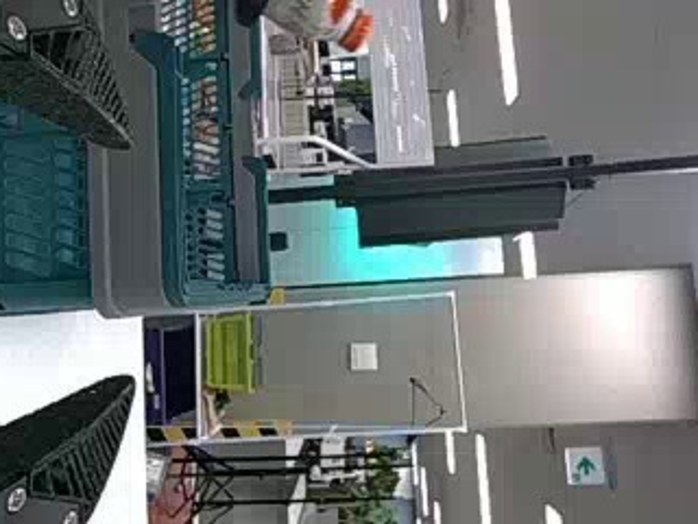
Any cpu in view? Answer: nope
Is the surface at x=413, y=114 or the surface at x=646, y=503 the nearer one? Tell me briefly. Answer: The surface at x=413, y=114.
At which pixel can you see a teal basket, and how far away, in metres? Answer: x=33, y=208, 0.31 metres
